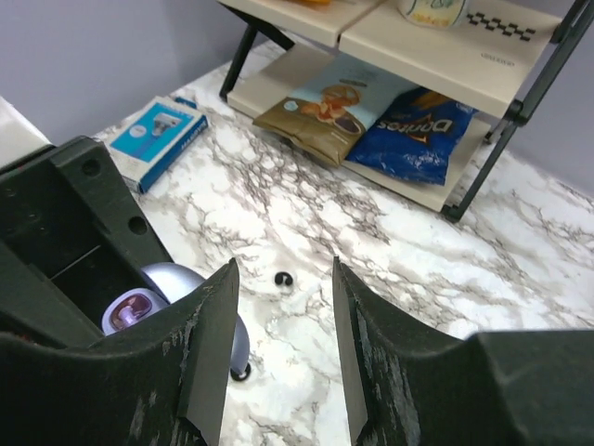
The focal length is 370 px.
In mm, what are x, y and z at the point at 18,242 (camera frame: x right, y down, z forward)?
(-126, 8, 161)

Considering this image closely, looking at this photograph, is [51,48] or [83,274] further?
[51,48]

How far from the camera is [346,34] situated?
478mm

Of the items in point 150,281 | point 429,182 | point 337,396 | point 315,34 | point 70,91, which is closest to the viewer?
point 150,281

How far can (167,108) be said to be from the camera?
692mm

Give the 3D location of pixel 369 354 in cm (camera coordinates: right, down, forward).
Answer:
(1.5, 2.7, 7.6)

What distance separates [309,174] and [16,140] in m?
0.511

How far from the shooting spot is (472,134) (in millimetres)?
672

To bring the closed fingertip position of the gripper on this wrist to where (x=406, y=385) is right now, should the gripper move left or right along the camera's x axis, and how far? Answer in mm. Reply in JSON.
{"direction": "right", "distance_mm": 21}

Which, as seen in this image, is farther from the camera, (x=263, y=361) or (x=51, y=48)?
(x=51, y=48)

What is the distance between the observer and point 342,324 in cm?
11.9

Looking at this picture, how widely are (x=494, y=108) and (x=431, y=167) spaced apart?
0.454ft

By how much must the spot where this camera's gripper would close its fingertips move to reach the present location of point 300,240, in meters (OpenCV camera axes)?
(0.007, 0.004, 0.424)

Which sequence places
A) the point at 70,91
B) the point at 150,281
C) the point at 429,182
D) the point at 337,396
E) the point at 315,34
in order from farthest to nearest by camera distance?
the point at 70,91 → the point at 429,182 → the point at 315,34 → the point at 337,396 → the point at 150,281

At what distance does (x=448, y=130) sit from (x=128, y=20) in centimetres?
59.0

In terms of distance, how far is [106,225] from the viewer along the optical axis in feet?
0.549

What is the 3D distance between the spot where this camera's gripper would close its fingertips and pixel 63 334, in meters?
0.097

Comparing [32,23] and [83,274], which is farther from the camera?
[32,23]

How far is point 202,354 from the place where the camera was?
0.314 ft

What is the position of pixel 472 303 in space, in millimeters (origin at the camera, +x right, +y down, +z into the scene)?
(250, 113, 521)

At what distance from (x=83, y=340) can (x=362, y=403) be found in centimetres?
12.8

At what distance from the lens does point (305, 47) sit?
817 millimetres

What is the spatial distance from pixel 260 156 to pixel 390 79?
11.30 inches

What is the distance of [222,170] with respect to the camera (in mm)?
648

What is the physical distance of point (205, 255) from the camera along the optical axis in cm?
55.4

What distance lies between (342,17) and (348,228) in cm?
30.7

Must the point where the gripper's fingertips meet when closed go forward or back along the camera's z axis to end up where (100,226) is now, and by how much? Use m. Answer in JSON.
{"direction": "forward", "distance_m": 0.022}
